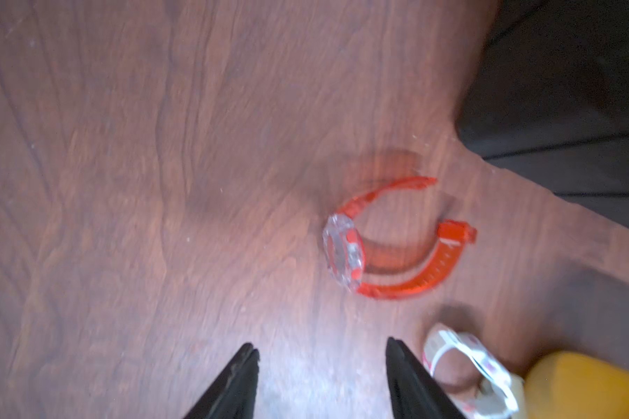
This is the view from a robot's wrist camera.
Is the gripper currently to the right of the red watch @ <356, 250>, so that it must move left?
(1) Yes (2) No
2

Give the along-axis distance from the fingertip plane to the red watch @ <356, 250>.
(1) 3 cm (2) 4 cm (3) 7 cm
2

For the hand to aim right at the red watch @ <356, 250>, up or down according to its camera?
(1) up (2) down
1

